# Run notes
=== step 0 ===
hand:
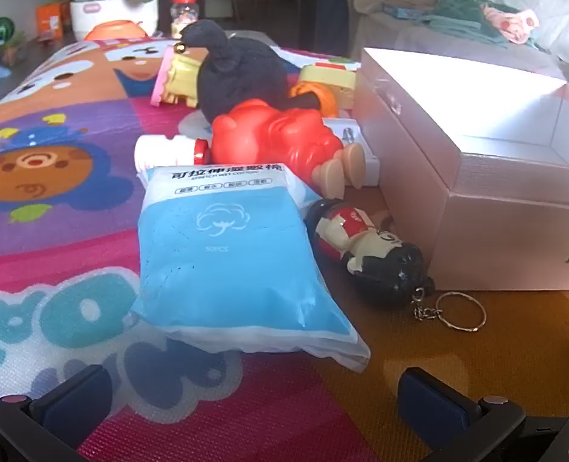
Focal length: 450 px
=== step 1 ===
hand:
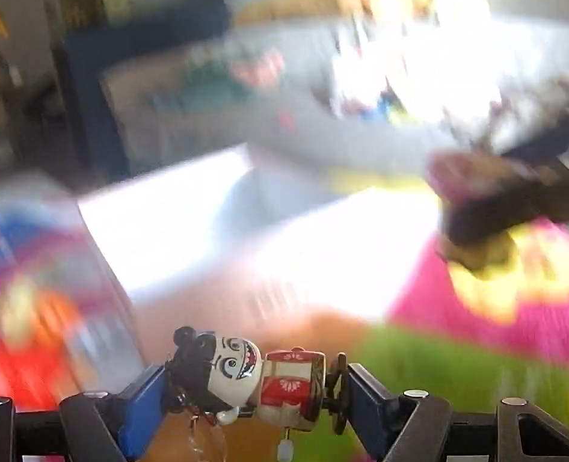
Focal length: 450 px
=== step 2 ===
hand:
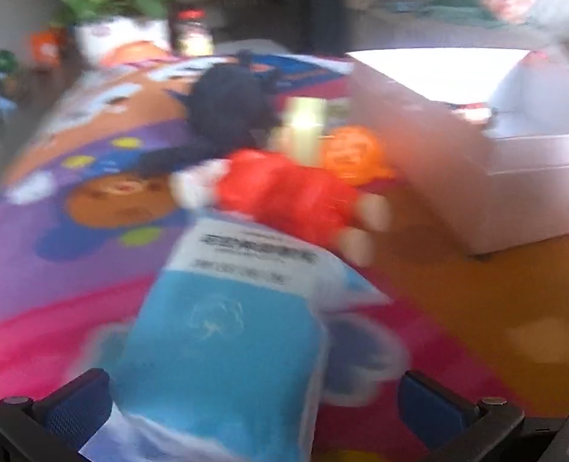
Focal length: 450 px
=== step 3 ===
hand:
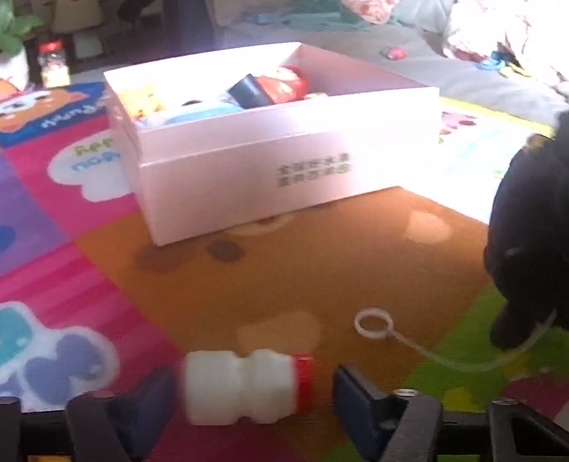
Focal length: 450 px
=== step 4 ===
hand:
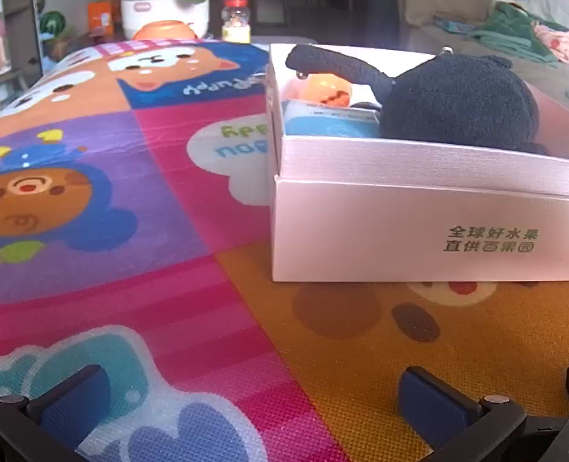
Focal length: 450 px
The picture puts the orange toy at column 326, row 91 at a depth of 0.288 metres.
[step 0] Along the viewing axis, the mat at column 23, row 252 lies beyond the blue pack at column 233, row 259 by 0.058 metres.
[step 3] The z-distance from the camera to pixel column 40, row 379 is 0.164 metres.
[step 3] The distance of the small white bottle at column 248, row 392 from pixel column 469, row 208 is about 0.204 metres.
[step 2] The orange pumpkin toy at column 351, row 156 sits 0.293 metres from the camera.
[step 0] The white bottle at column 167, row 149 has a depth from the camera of 0.259 metres.
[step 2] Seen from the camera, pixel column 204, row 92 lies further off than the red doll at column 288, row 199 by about 0.098 metres.
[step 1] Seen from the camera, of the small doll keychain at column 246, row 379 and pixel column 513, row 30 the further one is pixel column 513, row 30.
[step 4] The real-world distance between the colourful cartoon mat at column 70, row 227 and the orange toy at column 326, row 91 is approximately 0.180 metres.
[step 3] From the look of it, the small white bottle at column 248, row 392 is 0.139 metres from the camera.
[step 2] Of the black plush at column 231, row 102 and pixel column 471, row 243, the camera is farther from the black plush at column 231, row 102.
